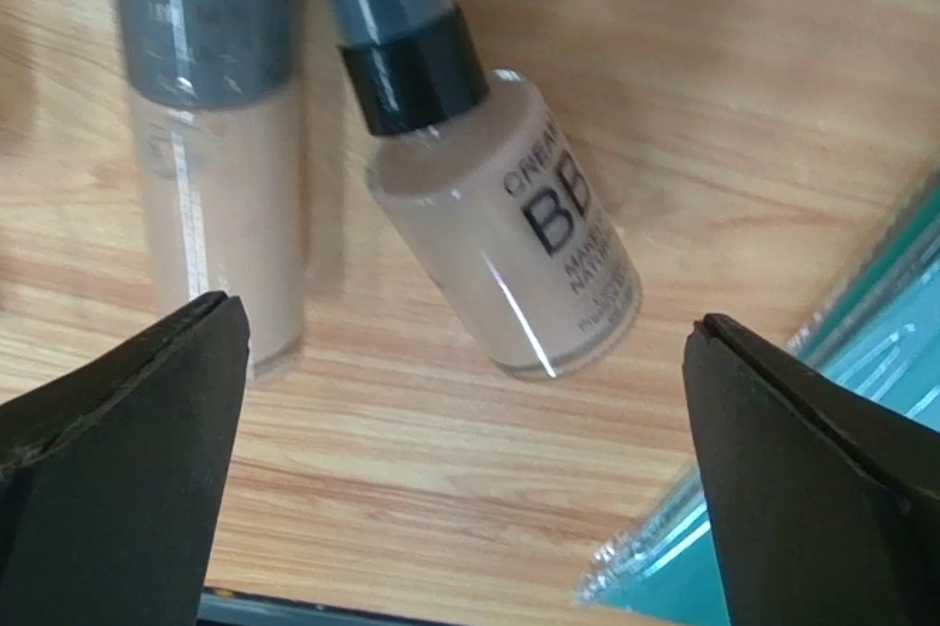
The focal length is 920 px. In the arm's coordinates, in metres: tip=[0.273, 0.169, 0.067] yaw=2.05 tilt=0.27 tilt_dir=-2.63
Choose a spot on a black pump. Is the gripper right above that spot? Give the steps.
Black pump: pixel (487, 192)
Where the gripper would land: (463, 281)
Error right in the image ≈ 0.004 m
Error up in the image ≈ 0.018 m
Image right, in the arm's axes = (cos(yaw), sin(yaw)) = (cos(2.05), sin(2.05)) = (-0.461, 0.887)
Image up, in the arm's axes = (-sin(yaw), cos(yaw)) = (-0.887, -0.461)
Move = error right × image right + error up × image up = 0.004 × (-0.461, 0.887) + 0.018 × (-0.887, -0.461) = (-0.018, -0.005) m
New position = tip + move = (0.273, 0.169) + (-0.018, -0.005) = (0.255, 0.164) m
Distance to move = √((-0.018)² + (-0.005)²) = 0.019 m
Lined up (within 0.02 m)? 0.019 < 0.02, so yes
